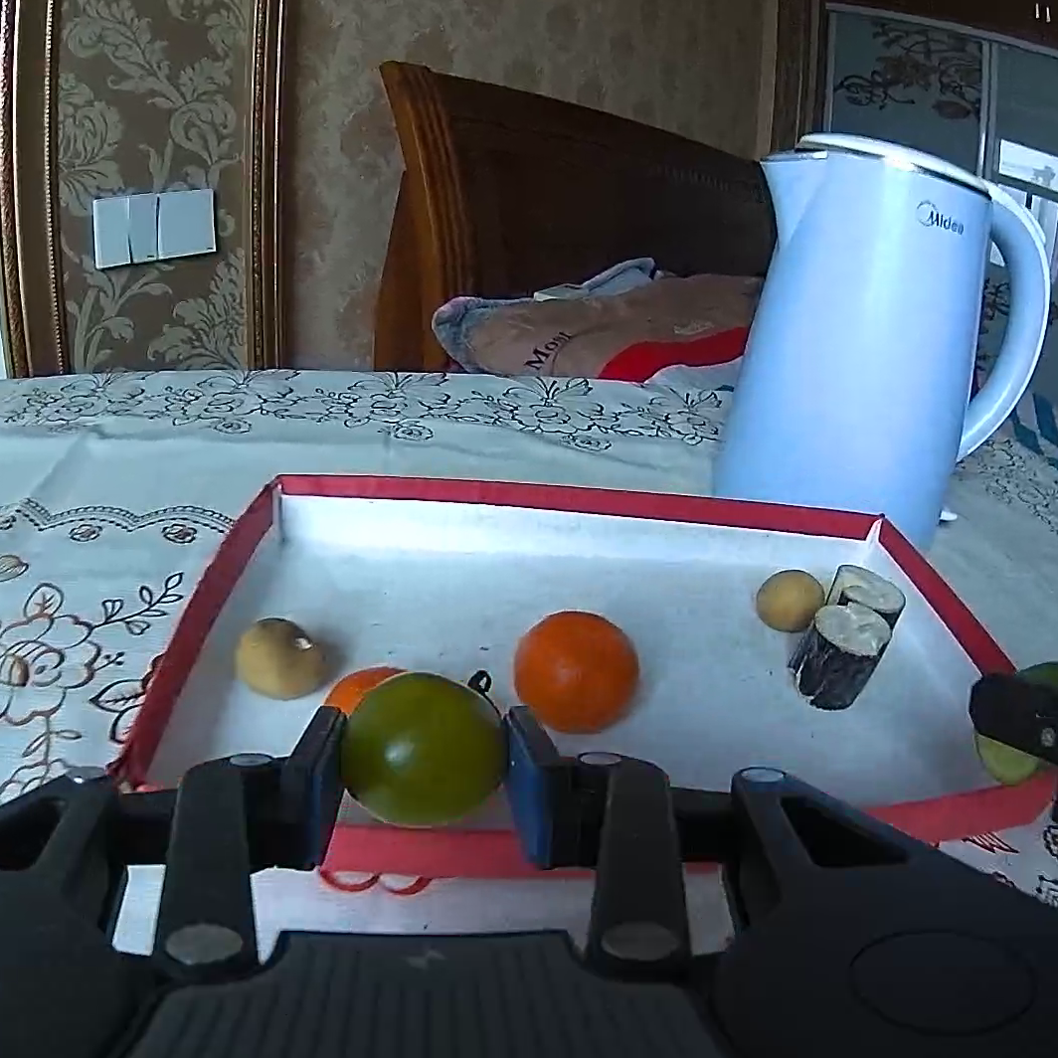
Prompt: Compared with the white kettle, is the orange at pixel 578,667 the object that calls for a wider grip from the robot hand?
1. no
2. yes
Response: 1.

Prompt: If you ran a tape measure from the lens to each object, which of the orange at pixel 578,667 or the green tomato at pixel 423,739 would give the smaller reading?
1. the green tomato
2. the orange
Response: 1.

Prompt: Would making a life-size cutout of the white kettle as large as the orange at pixel 578,667 really is require scaling it up?
1. no
2. yes
Response: 1.

Prompt: If this photo were flipped top-to-bottom, which side of the white kettle would the orange at pixel 578,667 be on: right or left?
1. left
2. right
Response: 1.

Prompt: Poking the white kettle so it drifts toward the green tomato at pixel 423,739: right or left side, as the camera sees it?
1. left
2. right
Response: 2.

